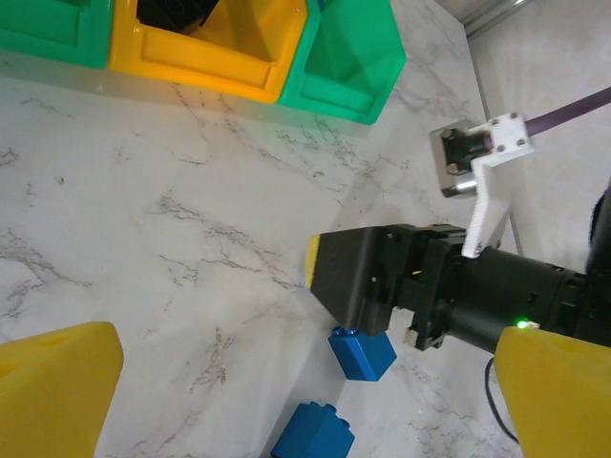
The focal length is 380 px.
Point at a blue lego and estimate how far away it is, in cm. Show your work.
Position in the image: (366, 357)
Opposite edges: (333, 352), (395, 359)
Size in the image = √((395 − 333)² + (359 − 352)²) = 62 px
True size ≈ 4.9 cm
Distance from the camera = focal length × true size / size in the image = 380 × 4.9 / 62 = 30.0 cm
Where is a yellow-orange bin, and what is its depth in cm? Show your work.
Position in the image: (265, 35)
Opposite edges: (110, 51), (294, 51)
Size in the image = 294 − 110 = 184 px
True size ≈ 12.3 cm
Distance from the camera = focal length × true size / size in the image = 380 × 12.3 / 184 = 25.4 cm
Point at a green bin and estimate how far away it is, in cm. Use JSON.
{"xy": [348, 61], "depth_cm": 37.8}
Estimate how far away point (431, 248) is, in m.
0.185
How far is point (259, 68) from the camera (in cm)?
26.5
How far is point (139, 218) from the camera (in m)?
0.229
